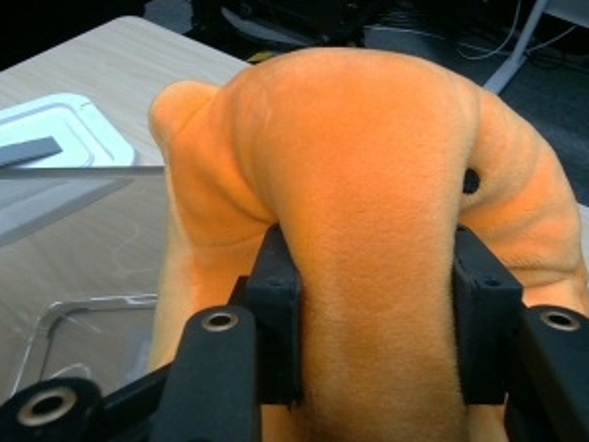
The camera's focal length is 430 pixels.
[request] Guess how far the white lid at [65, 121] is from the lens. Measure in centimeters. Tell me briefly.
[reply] The white lid at [65, 121] is at a depth of 50 centimeters.
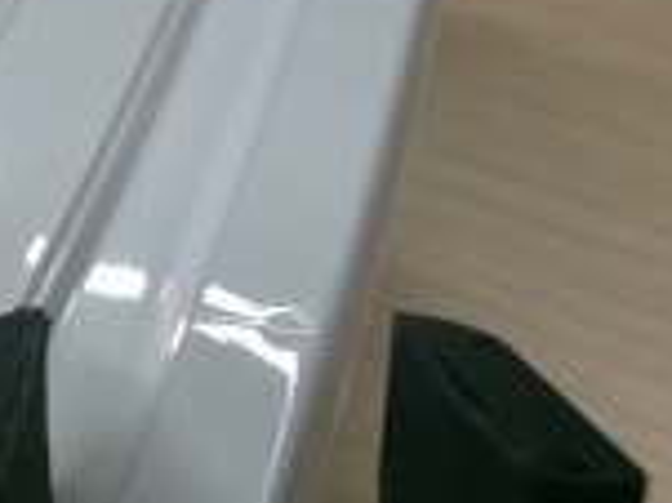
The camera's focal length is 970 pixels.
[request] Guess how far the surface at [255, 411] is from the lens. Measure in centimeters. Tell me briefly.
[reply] The surface at [255, 411] is at a depth of 11 centimeters.
